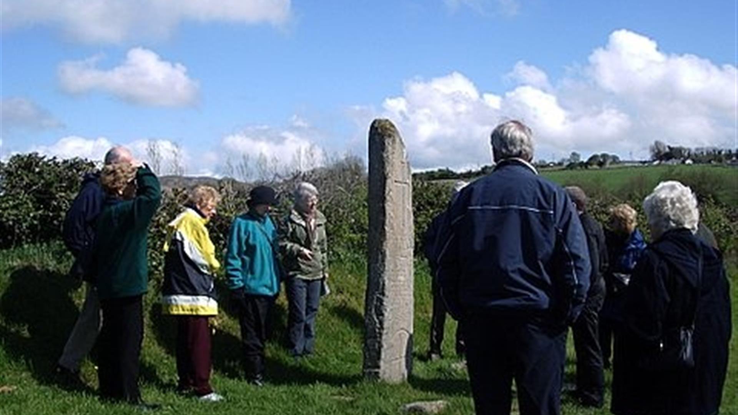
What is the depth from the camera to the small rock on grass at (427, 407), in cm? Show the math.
Edges: (401, 409), (447, 406)
Real size across the view: about 38.4 cm
Apparent size = sqrt((447 - 401)^2 + (409 - 406)^2) = 46 px
Focal length: about 940 px
Depth = focal length * real size / apparent size = 940 * 38.4 / 46 = 784.7 cm
